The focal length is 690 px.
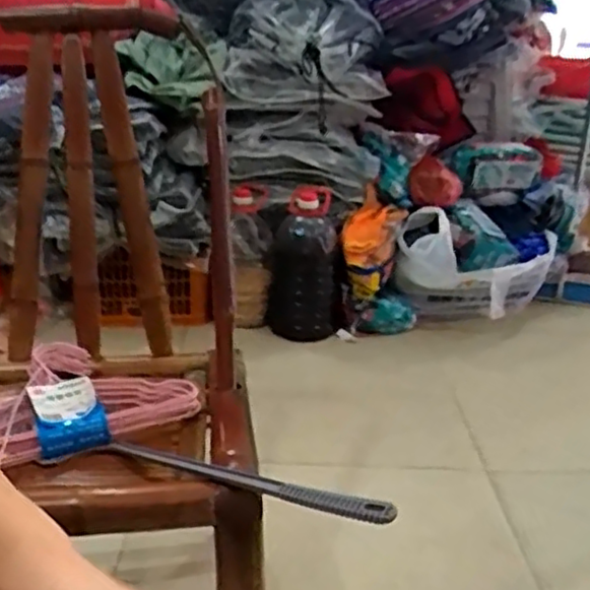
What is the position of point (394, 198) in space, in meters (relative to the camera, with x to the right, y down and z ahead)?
(0.250, -0.241, 1.756)

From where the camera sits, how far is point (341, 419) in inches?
54.27

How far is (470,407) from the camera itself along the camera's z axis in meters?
1.382

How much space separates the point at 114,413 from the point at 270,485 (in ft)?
0.795

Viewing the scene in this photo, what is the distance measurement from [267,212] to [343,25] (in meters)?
0.532

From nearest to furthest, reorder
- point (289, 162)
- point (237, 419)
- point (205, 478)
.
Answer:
point (205, 478), point (237, 419), point (289, 162)

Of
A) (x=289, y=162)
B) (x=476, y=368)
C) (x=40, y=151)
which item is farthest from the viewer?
(x=289, y=162)

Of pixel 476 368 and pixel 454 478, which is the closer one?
pixel 454 478

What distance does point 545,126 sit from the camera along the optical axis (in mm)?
1999

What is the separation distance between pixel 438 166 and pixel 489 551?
0.973m

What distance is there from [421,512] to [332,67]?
3.483 feet

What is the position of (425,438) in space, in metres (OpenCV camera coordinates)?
(0.248, 0.272, 1.301)

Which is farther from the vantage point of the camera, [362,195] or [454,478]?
[362,195]

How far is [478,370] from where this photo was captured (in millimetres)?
1521

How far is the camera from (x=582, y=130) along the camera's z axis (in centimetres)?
190.2

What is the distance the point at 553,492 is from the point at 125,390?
774 mm

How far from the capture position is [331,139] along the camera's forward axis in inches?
69.25

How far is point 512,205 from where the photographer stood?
1812 mm

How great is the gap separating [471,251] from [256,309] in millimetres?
543

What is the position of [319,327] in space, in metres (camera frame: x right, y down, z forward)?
(0.058, 0.079, 1.653)

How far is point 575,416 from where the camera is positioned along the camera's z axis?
1.445m

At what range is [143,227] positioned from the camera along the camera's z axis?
0.864 m
